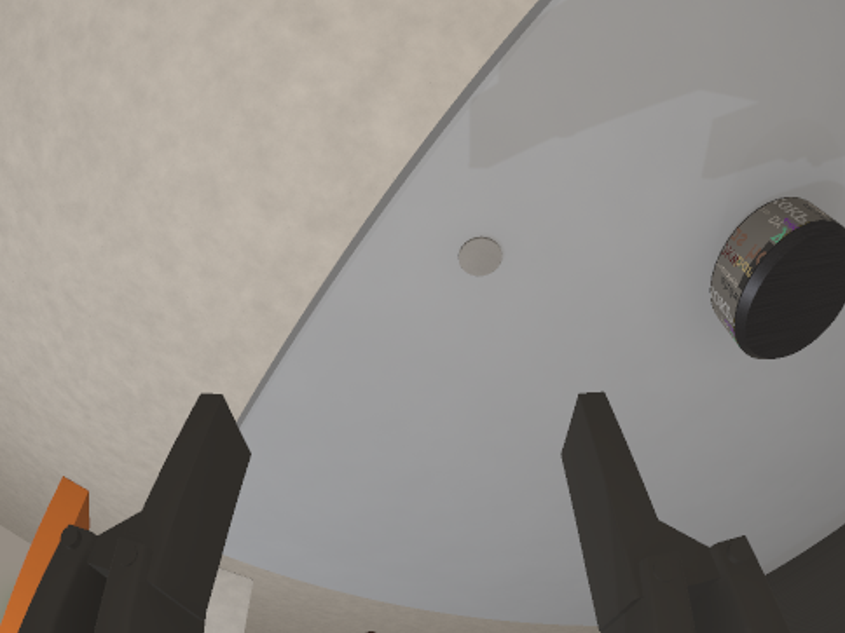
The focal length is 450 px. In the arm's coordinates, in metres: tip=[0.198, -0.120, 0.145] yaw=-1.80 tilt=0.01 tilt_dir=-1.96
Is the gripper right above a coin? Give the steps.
Coin: at (480, 257)
Where the gripper would land: (411, 224)
Error right in the picture: about 0.030 m
Error up in the picture: about -0.016 m
Picture right, in the arm's axes = (cos(yaw), sin(yaw)) = (cos(-1.80), sin(-1.80)) = (-0.227, -0.974)
Picture up, in the arm's axes = (-sin(yaw), cos(yaw)) = (0.974, -0.227)
Move = error right * picture right + error up * picture up = 0.030 * (-0.227, -0.974) + (-0.016) * (0.974, -0.227) = (-0.022, -0.026) m
Goal = tip + move = (0.198, -0.120) + (-0.022, -0.026) = (0.176, -0.146) m
Length of the move = sqrt((-0.022)^2 + (-0.026)^2) = 0.034 m
Lined up (within 0.02 m)? 0.034 >= 0.02, so no
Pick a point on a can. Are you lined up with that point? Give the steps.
Can: at (783, 278)
Where the gripper would land: (411, 224)
Error right in the picture: about 0.169 m
Error up in the picture: about -0.006 m
Picture right, in the arm's axes = (cos(yaw), sin(yaw)) = (cos(-1.80), sin(-1.80)) = (-0.227, -0.974)
Picture up, in the arm's axes = (-sin(yaw), cos(yaw)) = (0.974, -0.227)
Move = error right * picture right + error up * picture up = 0.169 * (-0.227, -0.974) + (-0.006) * (0.974, -0.227) = (-0.044, -0.163) m
Goal = tip + move = (0.198, -0.120) + (-0.044, -0.163) = (0.154, -0.283) m
Length of the move = sqrt((-0.044)^2 + (-0.163)^2) = 0.169 m
Lined up (within 0.02 m)? 0.169 >= 0.02, so no
